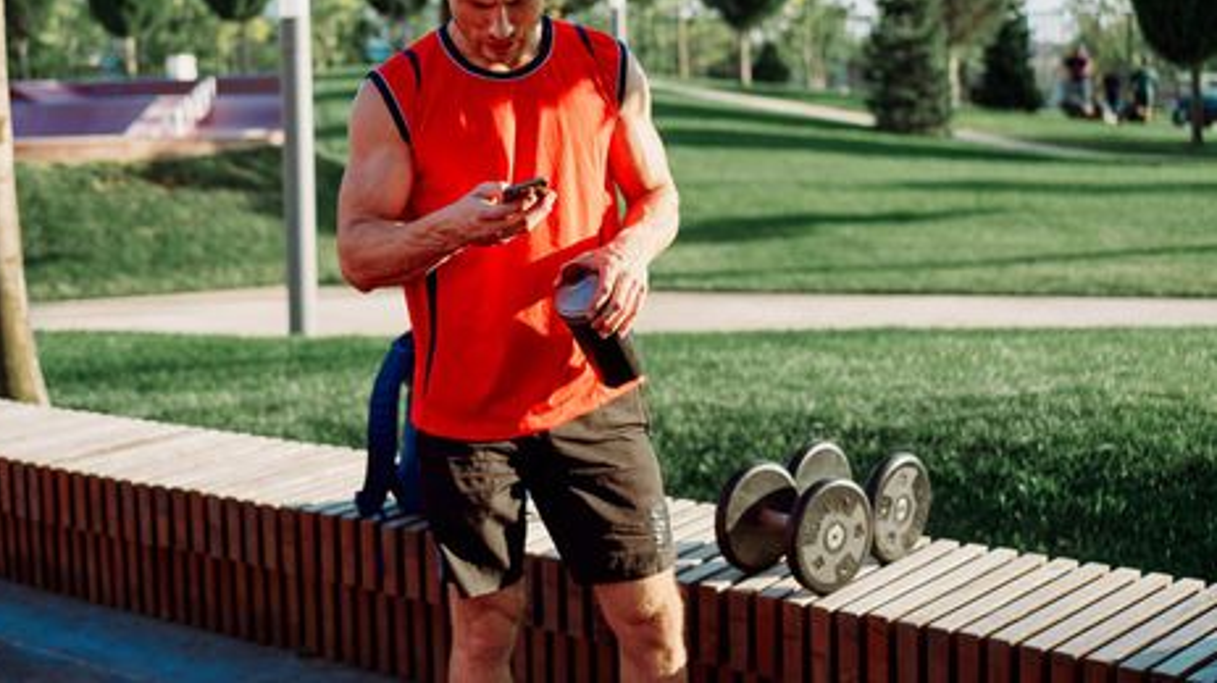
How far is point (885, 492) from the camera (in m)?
3.781
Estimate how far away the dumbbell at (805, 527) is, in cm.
356.2
